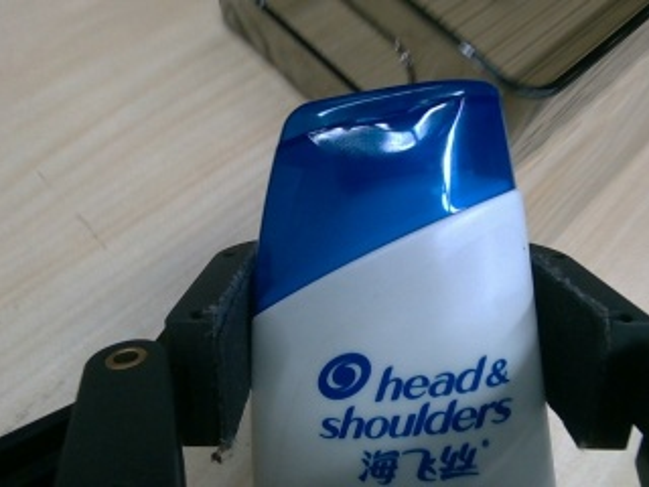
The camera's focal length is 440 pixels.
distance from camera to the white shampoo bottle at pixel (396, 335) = 7 cm
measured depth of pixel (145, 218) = 17 cm
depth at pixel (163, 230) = 17 cm
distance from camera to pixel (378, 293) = 8 cm
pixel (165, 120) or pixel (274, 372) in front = Pixel (274, 372)
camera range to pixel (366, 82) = 15 cm
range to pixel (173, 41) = 21 cm
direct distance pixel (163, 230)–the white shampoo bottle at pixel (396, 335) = 12 cm
